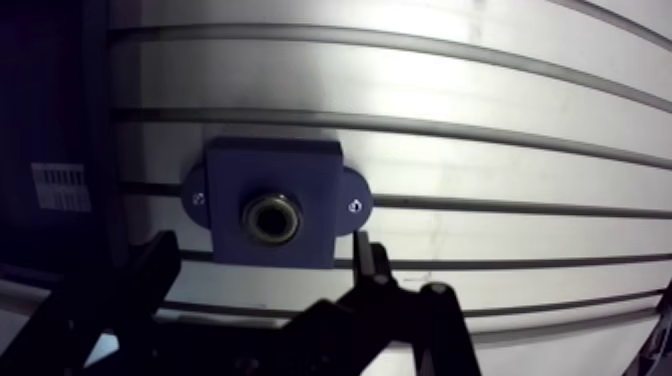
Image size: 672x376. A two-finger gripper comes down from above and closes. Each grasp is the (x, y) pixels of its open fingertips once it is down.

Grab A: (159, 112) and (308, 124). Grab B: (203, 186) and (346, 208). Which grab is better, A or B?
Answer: B

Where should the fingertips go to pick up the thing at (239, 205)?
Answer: [[202, 196], [348, 203]]

